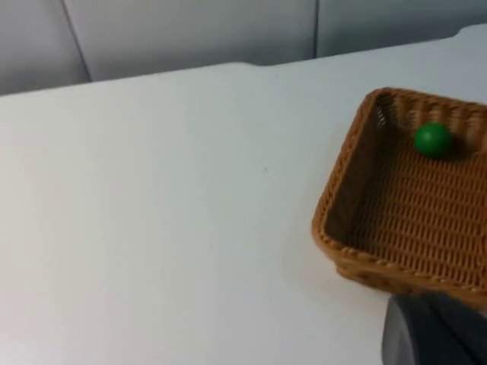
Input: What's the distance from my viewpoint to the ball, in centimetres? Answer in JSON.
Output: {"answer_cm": 58.0}
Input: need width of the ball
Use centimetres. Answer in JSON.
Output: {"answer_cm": 4.8}
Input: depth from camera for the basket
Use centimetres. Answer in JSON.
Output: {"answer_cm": 43.3}
